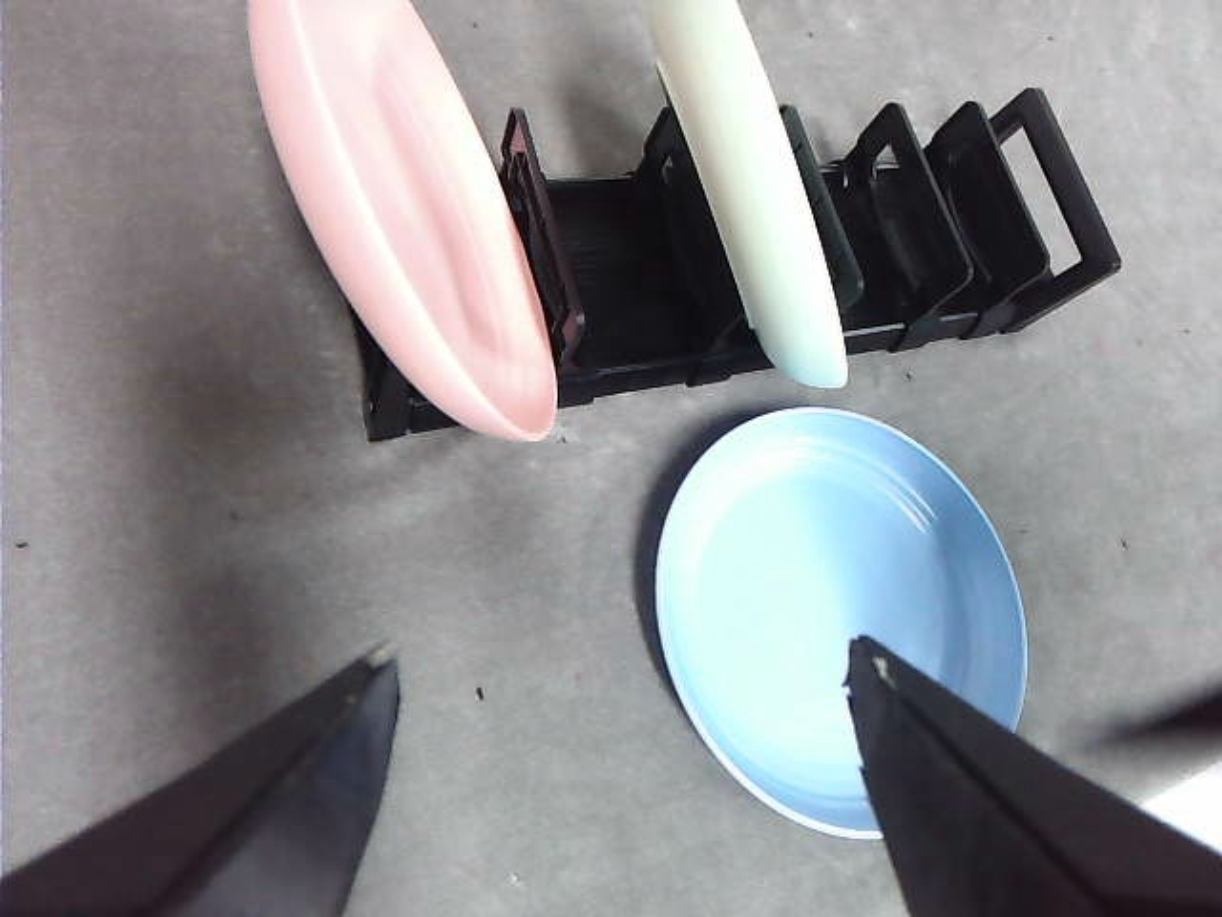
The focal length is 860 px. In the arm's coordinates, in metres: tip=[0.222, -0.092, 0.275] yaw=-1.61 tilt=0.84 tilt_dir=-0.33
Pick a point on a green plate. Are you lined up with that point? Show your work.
Green plate: pixel (745, 172)
Where the gripper would land if lowered straight down: (431, 796)
Offset right in the picture ~ 0.068 m
Offset up in the picture ~ 0.185 m
Picture right, in the arm's axes = (cos(yaw), sin(yaw)) = (cos(-1.61), sin(-1.61)) = (-0.039, -0.999)
Picture up, in the arm's axes = (-sin(yaw), cos(yaw)) = (0.999, -0.039)
Move = offset right * picture right + offset up * picture up = 0.068 * (-0.039, -0.999) + 0.185 * (0.999, -0.039) = (0.182, -0.075) m
Target = tip + move = (0.222, -0.092) + (0.182, -0.075) = (0.404, -0.167) m
Distance to move = sqrt(0.182**2 + (-0.075)**2) = 0.197 m
Lined up (within 0.02 m)? 0.197 >= 0.02, so no
